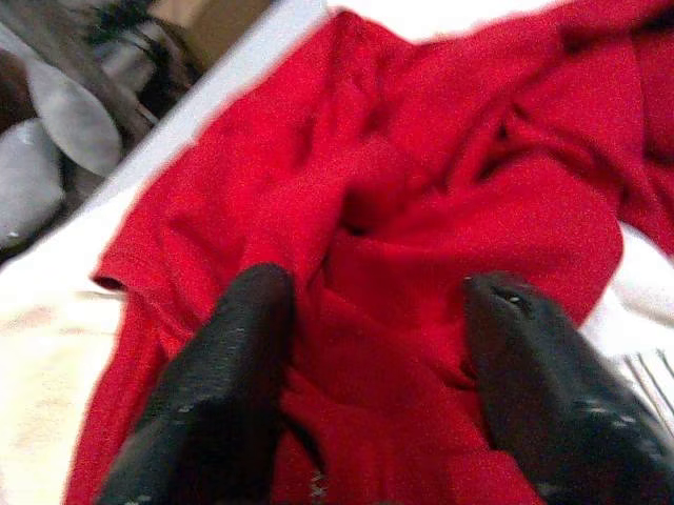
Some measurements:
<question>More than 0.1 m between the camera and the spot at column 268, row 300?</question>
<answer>no</answer>
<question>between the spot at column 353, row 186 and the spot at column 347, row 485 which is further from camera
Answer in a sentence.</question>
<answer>In terms of distance to the camera, between the spot at column 353, row 186 and the spot at column 347, row 485 the larger belongs to the spot at column 353, row 186.</answer>
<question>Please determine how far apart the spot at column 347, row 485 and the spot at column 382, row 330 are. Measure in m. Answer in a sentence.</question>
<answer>The straight-line distance between the spot at column 347, row 485 and the spot at column 382, row 330 is 0.036 m.</answer>
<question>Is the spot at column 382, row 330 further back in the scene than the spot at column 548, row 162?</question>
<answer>no</answer>
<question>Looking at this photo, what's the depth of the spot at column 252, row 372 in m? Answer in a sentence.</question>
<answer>The camera is separated from the spot at column 252, row 372 by 0.065 m.</answer>
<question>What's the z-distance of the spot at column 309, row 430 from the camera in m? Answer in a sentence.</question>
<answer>Looking through the camera, the spot at column 309, row 430 is about 0.082 m away.</answer>
